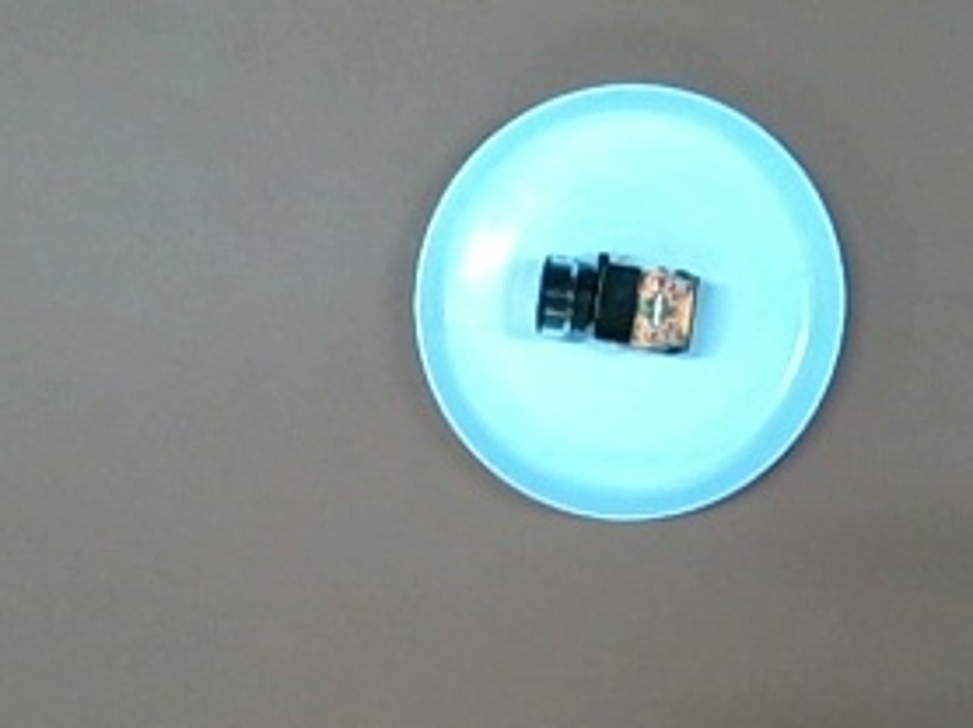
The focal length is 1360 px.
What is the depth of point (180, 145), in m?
0.60
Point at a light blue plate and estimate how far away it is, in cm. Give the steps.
Position in the image: (649, 173)
Opposite edges: (631, 85), (631, 519)
Size in pixels = 519 − 85 = 434 px
Actual size ≈ 18.6 cm
Depth = focal length × actual size / size in pixels = 1360 × 18.6 / 434 = 58.3 cm
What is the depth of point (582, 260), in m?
0.59
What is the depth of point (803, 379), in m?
0.59
